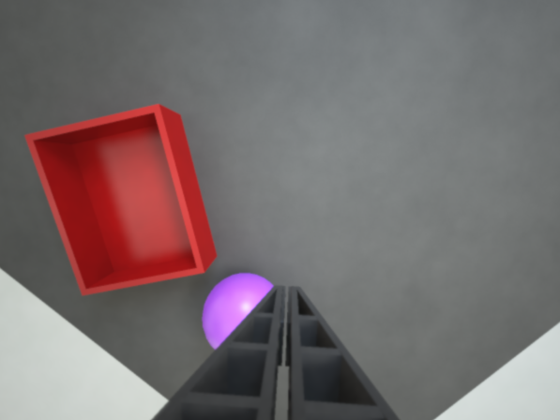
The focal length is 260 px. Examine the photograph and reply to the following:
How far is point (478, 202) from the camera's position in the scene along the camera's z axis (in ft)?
0.748

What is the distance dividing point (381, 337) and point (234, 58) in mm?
287

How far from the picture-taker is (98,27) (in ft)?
0.697

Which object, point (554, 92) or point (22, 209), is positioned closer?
point (554, 92)

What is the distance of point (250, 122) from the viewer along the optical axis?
8.73 inches

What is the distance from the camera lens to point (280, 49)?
21.2cm

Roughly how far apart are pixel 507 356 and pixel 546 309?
0.190ft

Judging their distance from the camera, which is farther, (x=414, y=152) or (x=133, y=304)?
(x=133, y=304)

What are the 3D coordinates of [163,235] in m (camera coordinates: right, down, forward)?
(-0.107, 0.024, 0.237)

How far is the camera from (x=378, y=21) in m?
0.207

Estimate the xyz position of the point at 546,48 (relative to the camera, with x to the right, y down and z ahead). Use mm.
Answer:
(212, -128, 207)

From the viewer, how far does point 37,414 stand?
103.0 centimetres

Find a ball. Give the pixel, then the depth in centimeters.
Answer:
(232,305), 18.7 centimeters

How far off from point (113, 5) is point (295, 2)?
0.483ft

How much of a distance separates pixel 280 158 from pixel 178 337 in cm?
20.2

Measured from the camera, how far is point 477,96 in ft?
0.702

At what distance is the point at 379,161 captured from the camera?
0.736 ft

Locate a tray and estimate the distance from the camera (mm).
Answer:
[125, 198], 232 mm
